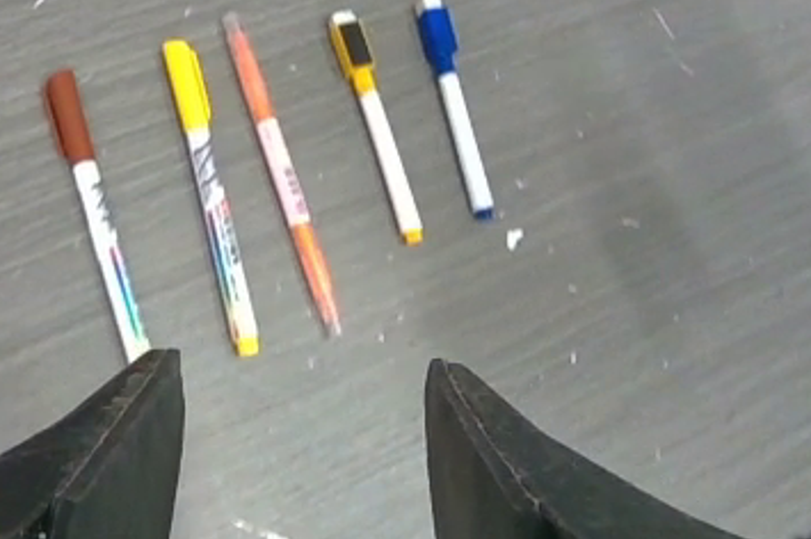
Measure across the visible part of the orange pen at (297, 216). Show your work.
Real size ≈ 15.3 cm
Edge pixels: (227, 14), (337, 331)
Apparent size = √((337 − 227)² + (331 − 14)²) = 336 px
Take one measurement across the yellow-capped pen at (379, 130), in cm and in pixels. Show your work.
Real size ≈ 11.4 cm
Edge pixels: (340, 11), (417, 243)
Apparent size = √((417 − 340)² + (243 − 11)²) = 244 px
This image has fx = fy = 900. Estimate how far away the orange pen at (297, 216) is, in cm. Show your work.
Distance = focal length × real size ÷ apparent size = 900 × 15.3 ÷ 336 = 41.0 cm
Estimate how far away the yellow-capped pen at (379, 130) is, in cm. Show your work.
Distance = focal length × real size ÷ apparent size = 900 × 11.4 ÷ 244 = 42.0 cm
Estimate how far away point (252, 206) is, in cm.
39.8
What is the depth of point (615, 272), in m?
0.436
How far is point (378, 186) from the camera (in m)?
0.414
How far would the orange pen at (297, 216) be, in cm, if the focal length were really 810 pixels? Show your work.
Distance = focal length × real size ÷ apparent size = 810 × 15.3 ÷ 336 = 36.9 cm
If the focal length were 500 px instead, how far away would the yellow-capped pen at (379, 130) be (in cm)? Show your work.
Distance = focal length × real size ÷ apparent size = 500 × 11.4 ÷ 244 = 23.4 cm
